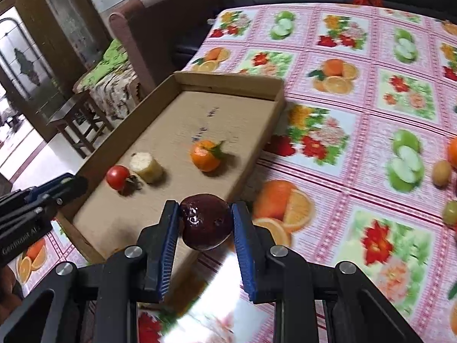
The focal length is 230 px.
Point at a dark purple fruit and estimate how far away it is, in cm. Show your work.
Position in the image: (206, 221)
Edge pixels: (204, 193), (208, 250)
Size in pixels = sqrt((208 - 204)**2 + (250 - 193)**2) = 57 px
Actual size ~ 3.0 cm
Depth = focal length * actual size / size in pixels = 230 * 3.0 / 57 = 12.1 cm
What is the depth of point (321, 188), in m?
0.209
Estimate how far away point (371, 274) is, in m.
0.135
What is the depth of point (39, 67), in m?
2.261
